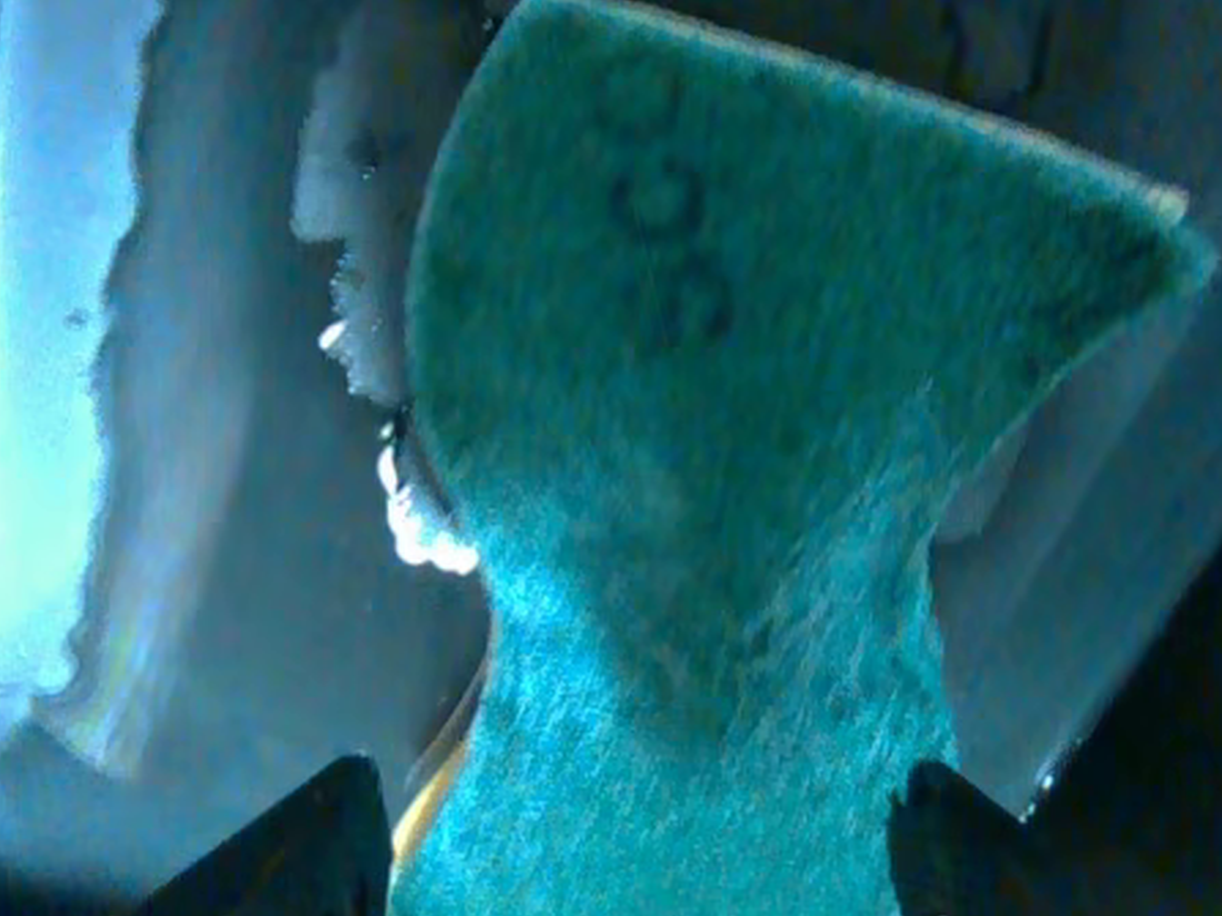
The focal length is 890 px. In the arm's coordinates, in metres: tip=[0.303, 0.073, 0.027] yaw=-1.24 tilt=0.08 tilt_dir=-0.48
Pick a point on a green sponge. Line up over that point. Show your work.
Green sponge: pixel (772, 272)
Where the gripper would land: (628, 739)
Offset right in the image ~ 0.013 m
Offset up in the image ~ 0.055 m
Image right, in the arm's axes = (cos(yaw), sin(yaw)) = (cos(-1.24), sin(-1.24)) = (0.325, -0.946)
Image up, in the arm's axes = (-sin(yaw), cos(yaw)) = (0.946, 0.325)
Move = offset right * image right + offset up * image up = 0.013 * (0.325, -0.946) + 0.055 * (0.946, 0.325) = (0.056, 0.006) m
Goal = tip + move = (0.303, 0.073) + (0.056, 0.006) = (0.359, 0.079) m
Length of the move = sqrt(0.056**2 + 0.006**2) = 0.056 m
Lined up already (within 0.02 m)? 0.056 >= 0.02, so no
